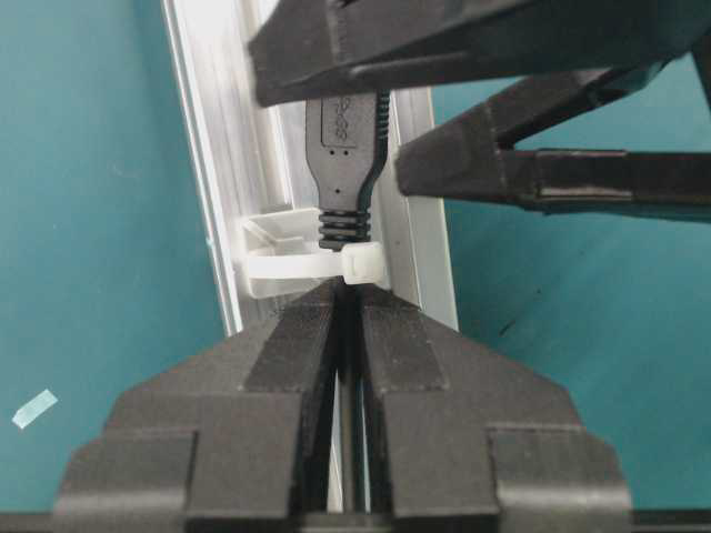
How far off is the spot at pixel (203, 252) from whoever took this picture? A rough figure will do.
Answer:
20 cm from the camera.
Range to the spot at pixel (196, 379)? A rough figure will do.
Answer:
The spot at pixel (196, 379) sits about 9 cm away.
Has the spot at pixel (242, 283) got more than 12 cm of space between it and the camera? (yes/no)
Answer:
yes
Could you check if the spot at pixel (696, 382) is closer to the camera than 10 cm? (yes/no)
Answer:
no
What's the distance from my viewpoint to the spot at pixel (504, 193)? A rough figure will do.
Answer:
I'd estimate 15 cm.
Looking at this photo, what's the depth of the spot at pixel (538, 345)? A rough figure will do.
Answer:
24 cm, roughly.
